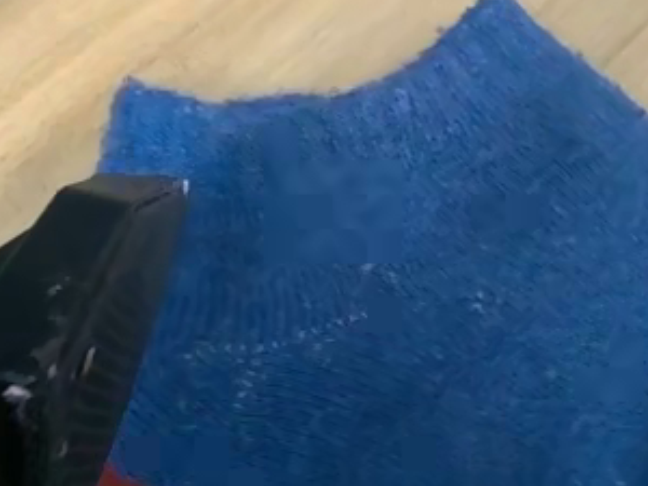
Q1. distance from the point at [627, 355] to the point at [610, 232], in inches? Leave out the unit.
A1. 0.7

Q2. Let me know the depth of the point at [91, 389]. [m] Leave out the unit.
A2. 0.074

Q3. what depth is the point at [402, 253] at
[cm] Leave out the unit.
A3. 11.4

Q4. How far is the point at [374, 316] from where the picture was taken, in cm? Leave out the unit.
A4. 11.0

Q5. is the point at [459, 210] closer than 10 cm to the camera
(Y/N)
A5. N

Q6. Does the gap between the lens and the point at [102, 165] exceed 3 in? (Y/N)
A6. Y

